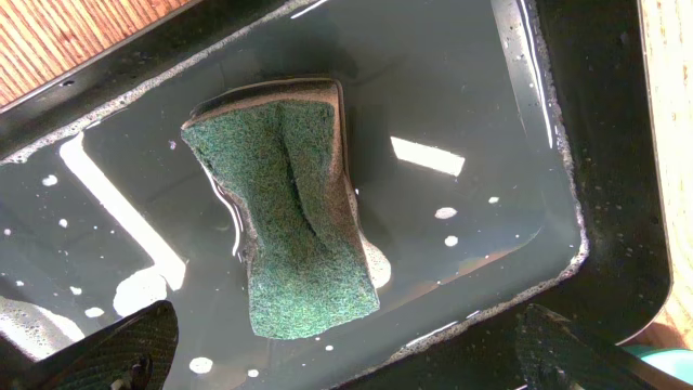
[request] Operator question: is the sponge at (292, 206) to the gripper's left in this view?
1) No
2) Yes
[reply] 2
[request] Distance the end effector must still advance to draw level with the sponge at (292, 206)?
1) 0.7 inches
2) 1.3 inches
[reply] 2
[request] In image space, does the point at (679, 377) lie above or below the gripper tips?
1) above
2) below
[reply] 2
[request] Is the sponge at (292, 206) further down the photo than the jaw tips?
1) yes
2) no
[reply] 2
